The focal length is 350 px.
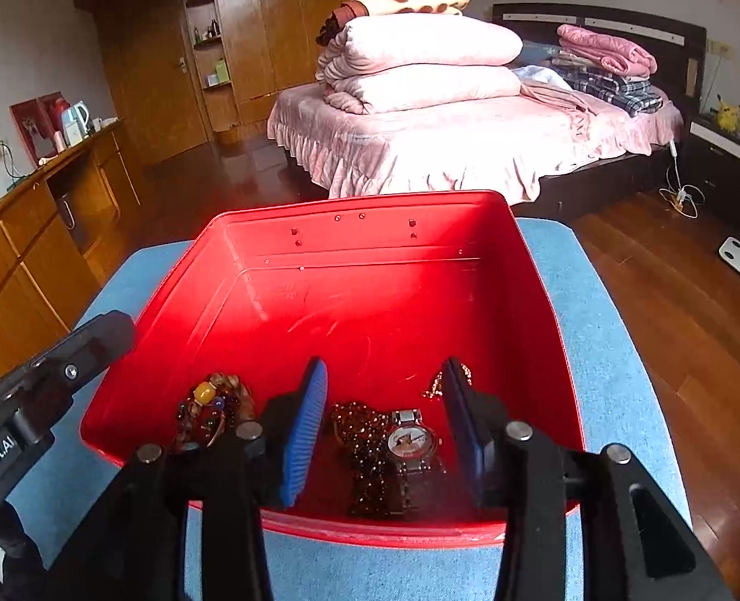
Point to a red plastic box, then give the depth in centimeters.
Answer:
(384, 274), 29.6 centimeters

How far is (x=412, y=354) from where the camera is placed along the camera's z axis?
23.3cm

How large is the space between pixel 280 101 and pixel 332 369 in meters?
1.994

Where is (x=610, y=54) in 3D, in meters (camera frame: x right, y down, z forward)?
(1.016, -1.033, 0.904)

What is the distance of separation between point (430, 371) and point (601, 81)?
5.283 ft

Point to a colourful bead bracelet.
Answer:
(216, 403)

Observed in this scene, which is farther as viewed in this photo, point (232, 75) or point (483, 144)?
point (232, 75)

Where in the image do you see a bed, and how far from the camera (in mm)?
[440,140], 792 mm

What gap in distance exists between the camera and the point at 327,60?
3.370 ft

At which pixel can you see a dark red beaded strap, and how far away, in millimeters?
(361, 448), 172 millimeters

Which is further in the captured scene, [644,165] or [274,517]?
[644,165]

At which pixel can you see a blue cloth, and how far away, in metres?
(597, 364), 0.198 metres

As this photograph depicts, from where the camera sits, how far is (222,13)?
2.042 m

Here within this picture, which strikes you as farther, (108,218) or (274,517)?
(108,218)

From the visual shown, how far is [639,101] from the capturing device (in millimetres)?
951

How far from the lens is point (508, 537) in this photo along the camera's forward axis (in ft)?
0.164

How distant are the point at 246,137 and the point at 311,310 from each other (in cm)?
326.1

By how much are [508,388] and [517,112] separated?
101.9 centimetres

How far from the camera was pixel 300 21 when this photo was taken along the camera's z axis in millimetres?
2359

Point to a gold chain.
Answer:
(434, 387)

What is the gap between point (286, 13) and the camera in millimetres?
2266

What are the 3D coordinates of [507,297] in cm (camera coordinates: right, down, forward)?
(9.9, -0.1, 23.5)

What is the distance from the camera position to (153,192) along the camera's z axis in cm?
217.7
